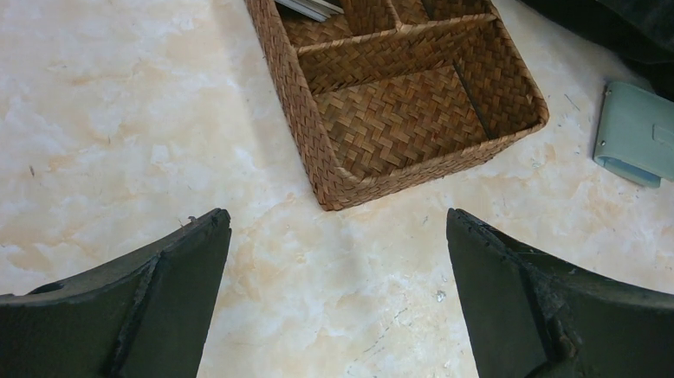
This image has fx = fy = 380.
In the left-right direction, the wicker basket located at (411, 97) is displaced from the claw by 72 millimetres right.
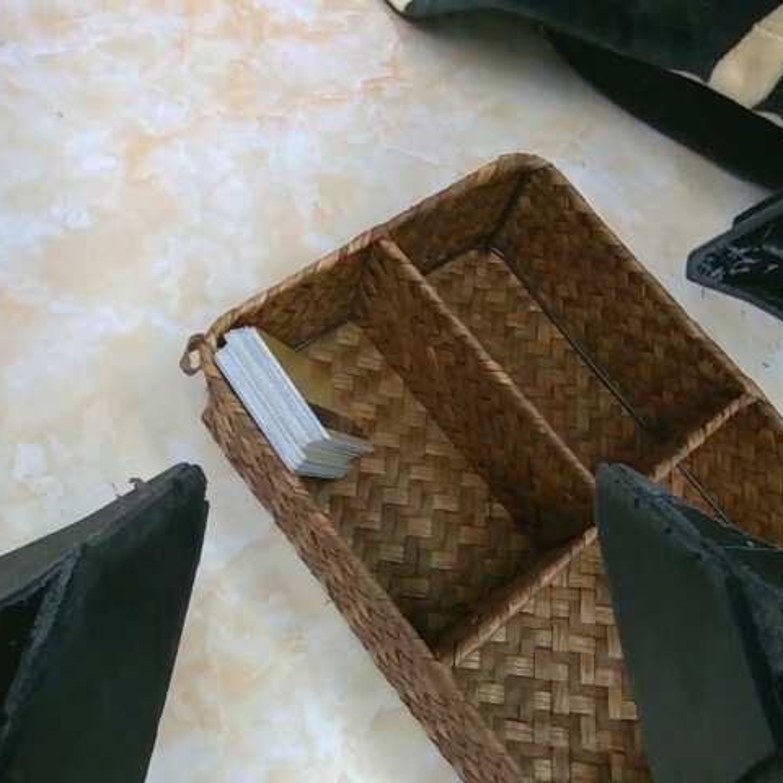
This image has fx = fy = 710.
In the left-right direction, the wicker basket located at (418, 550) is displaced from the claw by 9 millimetres right.
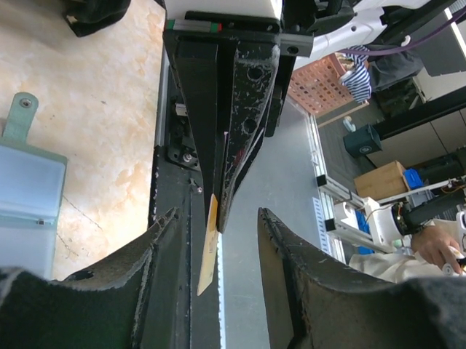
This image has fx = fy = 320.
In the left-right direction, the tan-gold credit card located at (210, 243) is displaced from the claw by 6 millimetres left.
